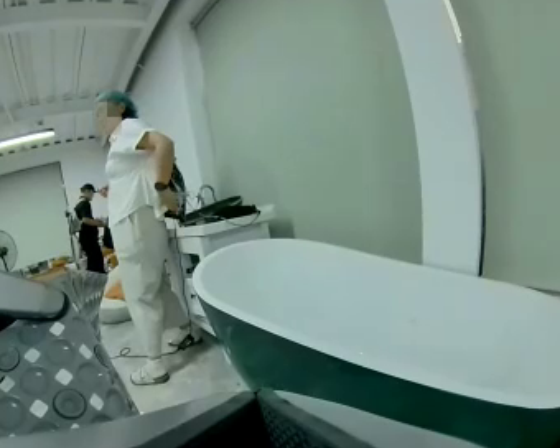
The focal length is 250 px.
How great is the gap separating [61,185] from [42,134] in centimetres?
162.5

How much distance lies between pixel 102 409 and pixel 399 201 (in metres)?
1.226

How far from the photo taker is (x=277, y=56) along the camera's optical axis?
56.04 inches

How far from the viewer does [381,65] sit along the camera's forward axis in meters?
1.043

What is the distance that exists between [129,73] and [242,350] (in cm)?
337.5

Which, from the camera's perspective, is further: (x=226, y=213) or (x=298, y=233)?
(x=298, y=233)

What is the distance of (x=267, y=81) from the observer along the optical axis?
151.2 centimetres

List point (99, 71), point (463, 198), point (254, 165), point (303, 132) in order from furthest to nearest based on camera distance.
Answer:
point (99, 71) > point (254, 165) > point (303, 132) > point (463, 198)

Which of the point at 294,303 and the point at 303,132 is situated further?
the point at 303,132

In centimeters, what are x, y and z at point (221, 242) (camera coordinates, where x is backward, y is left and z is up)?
(-122.2, 29.2, -9.1)

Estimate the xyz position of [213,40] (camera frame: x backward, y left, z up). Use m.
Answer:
(-1.803, 0.501, 1.504)

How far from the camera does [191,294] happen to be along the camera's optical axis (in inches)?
52.34

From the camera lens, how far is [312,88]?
131.5cm

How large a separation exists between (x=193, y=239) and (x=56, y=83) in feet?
10.979

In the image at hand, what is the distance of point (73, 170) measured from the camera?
429.5cm

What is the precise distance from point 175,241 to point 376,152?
115.8 cm

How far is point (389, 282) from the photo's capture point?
917 mm

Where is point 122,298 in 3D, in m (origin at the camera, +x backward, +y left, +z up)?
(-2.032, 1.505, -0.678)

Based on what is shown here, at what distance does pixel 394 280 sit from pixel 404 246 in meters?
0.285

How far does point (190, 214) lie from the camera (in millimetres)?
1375

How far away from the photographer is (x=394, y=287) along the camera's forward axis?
900mm

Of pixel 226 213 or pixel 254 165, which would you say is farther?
pixel 254 165

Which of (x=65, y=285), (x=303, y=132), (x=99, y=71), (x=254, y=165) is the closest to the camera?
(x=65, y=285)
